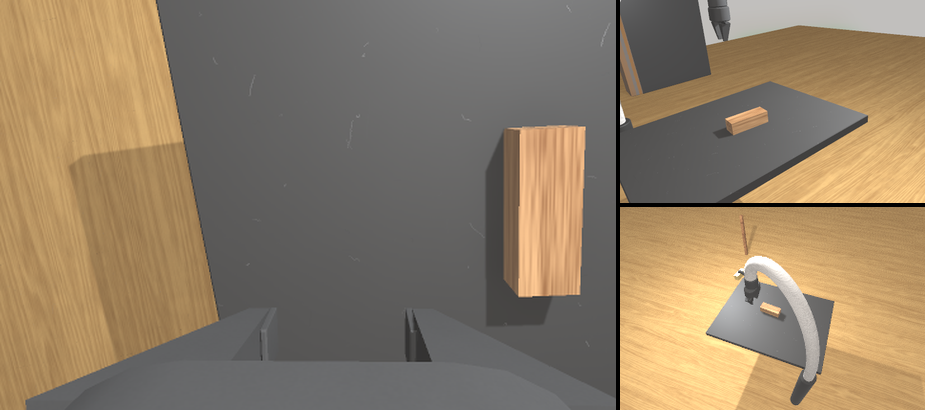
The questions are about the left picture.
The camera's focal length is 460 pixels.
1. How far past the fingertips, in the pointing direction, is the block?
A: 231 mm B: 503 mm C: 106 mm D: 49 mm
A
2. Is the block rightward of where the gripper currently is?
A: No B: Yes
B
